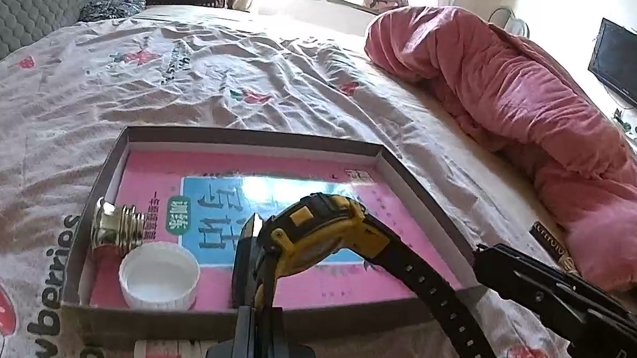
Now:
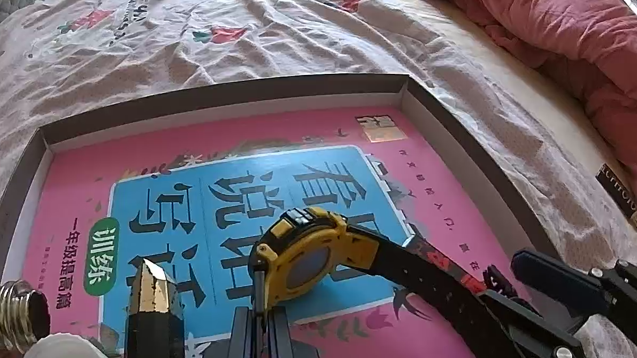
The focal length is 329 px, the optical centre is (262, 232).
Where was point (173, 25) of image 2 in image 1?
[212, 81]
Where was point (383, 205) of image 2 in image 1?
hidden
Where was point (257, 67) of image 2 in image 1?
[278, 127]
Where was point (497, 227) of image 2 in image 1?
[432, 239]
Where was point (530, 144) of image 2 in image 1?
[468, 199]
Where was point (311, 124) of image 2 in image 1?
[315, 168]
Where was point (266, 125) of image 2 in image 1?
[285, 163]
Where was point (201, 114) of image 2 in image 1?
[244, 148]
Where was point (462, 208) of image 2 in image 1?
[410, 227]
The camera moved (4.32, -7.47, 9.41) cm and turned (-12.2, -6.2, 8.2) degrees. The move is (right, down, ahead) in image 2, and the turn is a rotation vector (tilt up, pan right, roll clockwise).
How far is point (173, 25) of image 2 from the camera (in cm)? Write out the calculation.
Match in image 1: (212, 81)
Lens distortion: too large to triangulate
Estimated depth ≈ 35.3 cm
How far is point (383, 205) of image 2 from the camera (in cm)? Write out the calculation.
Match in image 1: hidden, so can't triangulate
Estimated depth ≈ 18.4 cm
